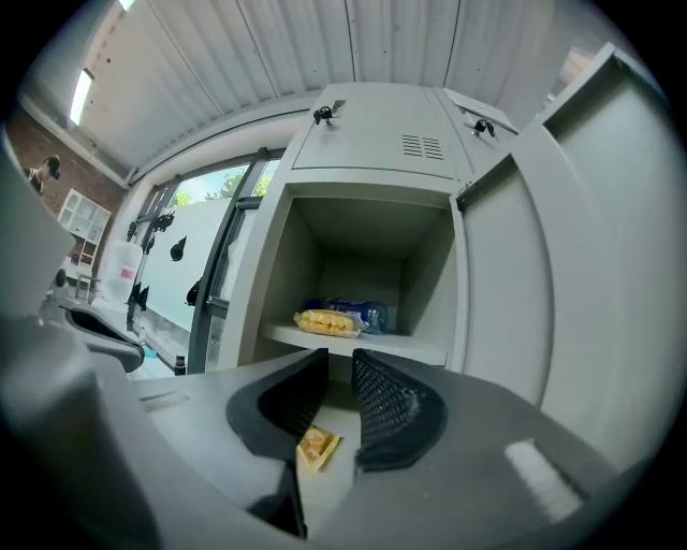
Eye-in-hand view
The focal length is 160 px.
Question: The surface at <311, 227> farther than the surface at <449, 235> by in cm? Roughly is fine. Reply in plain English.
Answer: The front-to-back separation from the surface at <449, 235> back to the surface at <311, 227> is 18cm.

Question: The surface at <436, 302> farther than the surface at <477, 292> by in cm? Roughly is fine. Reply in plain English.
Answer: The front-to-back separation from the surface at <477, 292> back to the surface at <436, 302> is 11cm.

Question: The surface at <220, 257> farther than the surface at <390, 172> by in cm? Roughly is fine. Reply in plain English.
Answer: The front-to-back separation from the surface at <390, 172> back to the surface at <220, 257> is 82cm.

Question: how far away is the surface at <221, 331> from the camera in this shot
Measure in cm. Roughly is fine. Reply in plain English.
Answer: The surface at <221, 331> has a depth from the camera of 97cm.

